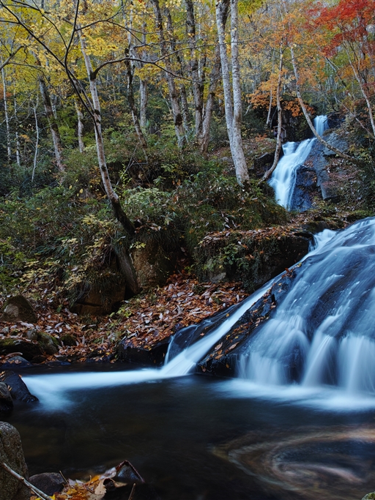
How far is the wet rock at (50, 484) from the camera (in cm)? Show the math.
Opposite edges: (30, 482), (66, 483)
Physical span ≈ 25.4 cm
Span in pixels = √((66 - 30)² + (483 - 482)²) = 36 px
Focal length ≈ 400 px
Distance from the camera = focal length · physical span / span in pixels = 400 · 25.4 / 36 = 282.2 cm
